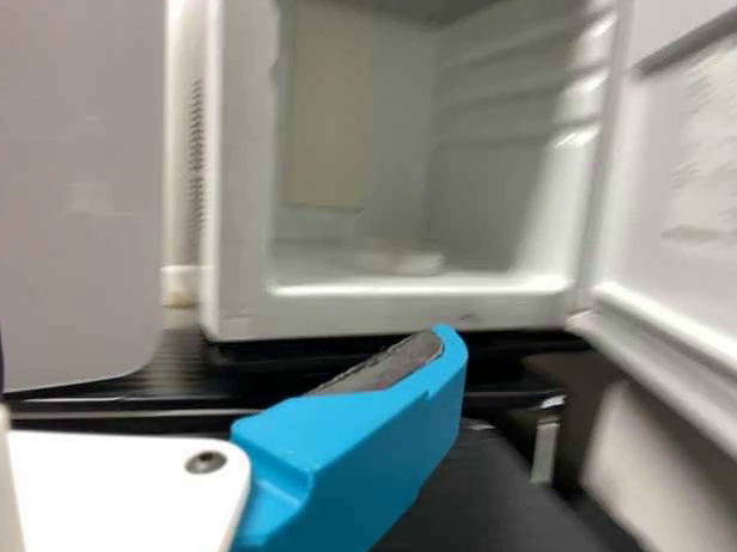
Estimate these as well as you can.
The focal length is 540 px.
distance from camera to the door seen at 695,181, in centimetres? 29.1
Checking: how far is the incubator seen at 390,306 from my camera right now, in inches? 15.2
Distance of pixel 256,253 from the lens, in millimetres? 344
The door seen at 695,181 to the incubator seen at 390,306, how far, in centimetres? 20.1
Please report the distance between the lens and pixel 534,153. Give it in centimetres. 48.1
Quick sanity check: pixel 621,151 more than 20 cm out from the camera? yes
